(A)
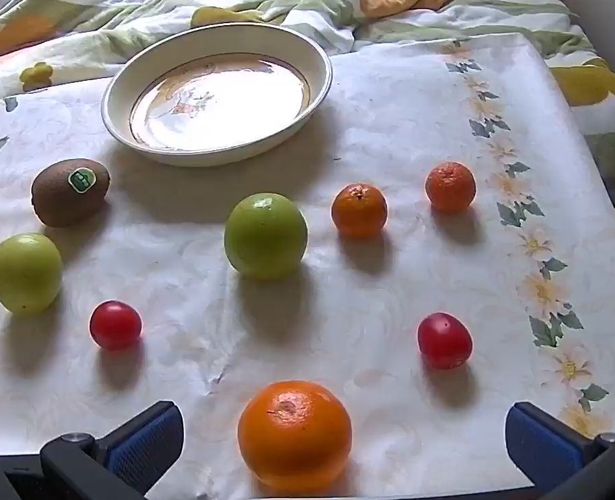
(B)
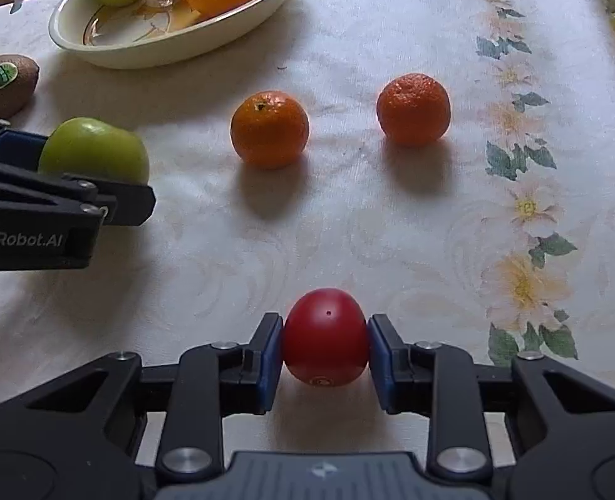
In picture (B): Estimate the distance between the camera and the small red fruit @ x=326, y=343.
127 mm.
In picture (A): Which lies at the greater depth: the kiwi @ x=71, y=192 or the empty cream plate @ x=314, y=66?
The empty cream plate.
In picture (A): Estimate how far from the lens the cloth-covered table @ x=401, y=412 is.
270 mm.
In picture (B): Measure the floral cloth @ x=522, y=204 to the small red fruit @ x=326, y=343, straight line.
124 mm.
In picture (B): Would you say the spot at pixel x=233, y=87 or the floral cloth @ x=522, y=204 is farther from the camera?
The spot at pixel x=233, y=87.
